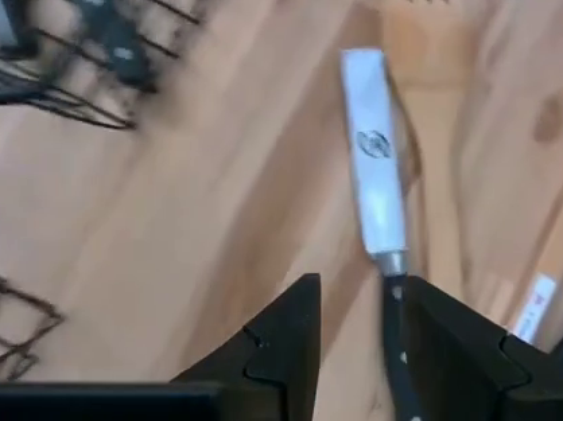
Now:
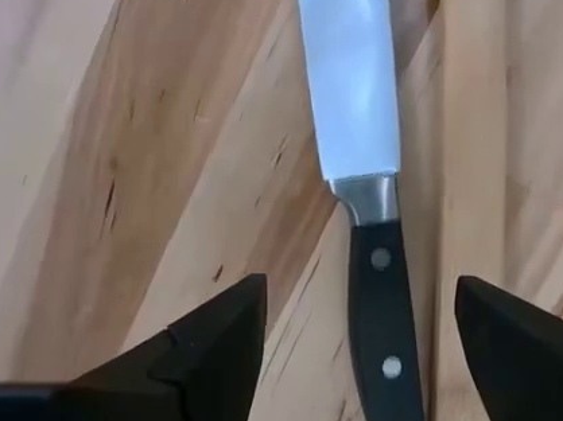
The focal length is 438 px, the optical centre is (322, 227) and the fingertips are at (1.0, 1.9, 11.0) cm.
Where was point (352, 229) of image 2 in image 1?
[381, 277]
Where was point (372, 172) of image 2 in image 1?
[391, 249]
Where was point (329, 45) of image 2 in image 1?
[369, 180]
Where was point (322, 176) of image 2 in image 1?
[365, 250]
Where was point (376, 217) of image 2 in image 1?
[394, 272]
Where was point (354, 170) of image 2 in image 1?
[383, 247]
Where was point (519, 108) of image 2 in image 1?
[464, 219]
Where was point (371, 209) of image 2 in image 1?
[391, 267]
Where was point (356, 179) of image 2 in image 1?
[383, 252]
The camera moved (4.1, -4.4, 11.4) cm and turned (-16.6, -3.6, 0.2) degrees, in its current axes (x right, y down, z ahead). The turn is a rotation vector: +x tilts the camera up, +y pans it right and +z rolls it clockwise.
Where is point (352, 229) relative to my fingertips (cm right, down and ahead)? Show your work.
In image 1: (381, 277)
Lens distortion: small
Without the rotation = (381, 277) rotated by (16.6, 3.6, -0.2) degrees = (410, 149)
Parallax in y = 149 − 229 = -80 px
Pixels from centre = 149 − 227 = -78 px
Depth = (focal length × move down − pixels from centre × move ahead) / parallax = (438 × (-4.4) − (-78) × 11.4) / (-80) = (-1927.2 − (-889.2)) / (-80) = -1038 / (-80) = 13.0 cm
Right of the camera = (x − centre x) × depth / focal length = (352 − 322) × 13.0 / 438 = 0.9 cm
Down from the camera = (y − centre y) × depth / focal length = (229 − 227) × 13.0 / 438 = 0.1 cm
Offset = (right, down, depth) − fingertips = (0.9, 0.1, 13.0) − (1.0, 1.9, 11.0) = (-0.1, -1.8, 2.0) cm
Is that point where the fingertips would close? no
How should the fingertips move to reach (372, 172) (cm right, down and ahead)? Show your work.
In image 1: (391, 249)
Lens distortion: small
Without the rotation = (391, 249) rotated by (16.6, 3.6, -0.2) degrees = (422, 119)
Parallax in y = 119 − 172 = -53 px
Pixels from centre = 119 − 227 = -108 px
Depth = (focal length × move down − pixels from centre × move ahead) / parallax = (438 × (-4.4) − (-108) × 11.4) / (-53) = (-1927.2 − (-1231.2)) / (-53) = -696 / (-53) = 13.1 cm
Right of the camera = (x − centre x) × depth / focal length = (372 − 322) × 13.1 / 438 = 1.5 cm
Down from the camera = (y − centre y) × depth / focal length = (172 − 227) × 13.1 / 438 = -1.6 cm
Offset = (right, down, depth) − fingertips = (1.5, -1.6, 13.1) − (1.0, 1.9, 11.0) = (0.5, -3.5, 2.1) cm
Is that point where the fingertips would close? no
